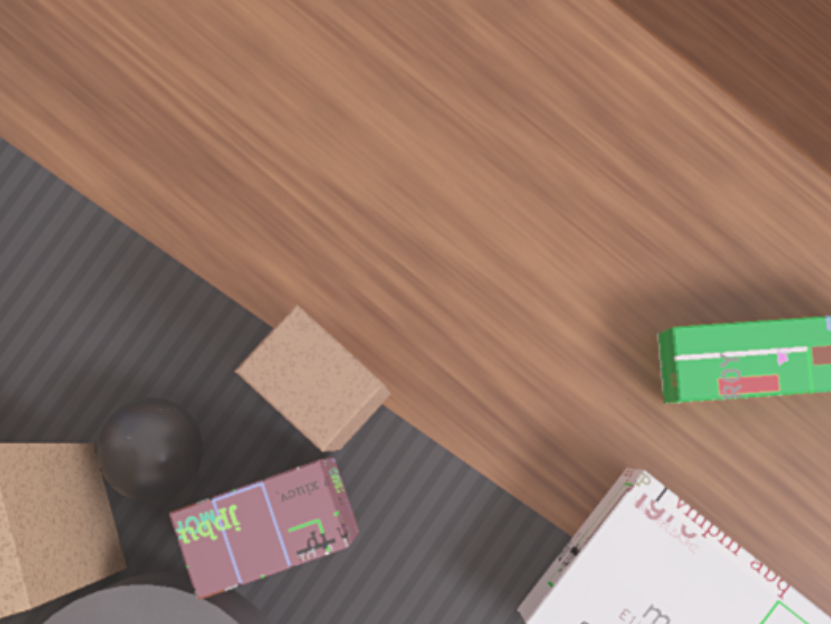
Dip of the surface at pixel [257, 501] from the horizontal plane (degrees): 0
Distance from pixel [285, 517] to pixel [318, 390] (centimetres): 5
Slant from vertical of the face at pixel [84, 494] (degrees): 0
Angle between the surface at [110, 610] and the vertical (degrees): 90
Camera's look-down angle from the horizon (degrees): 84
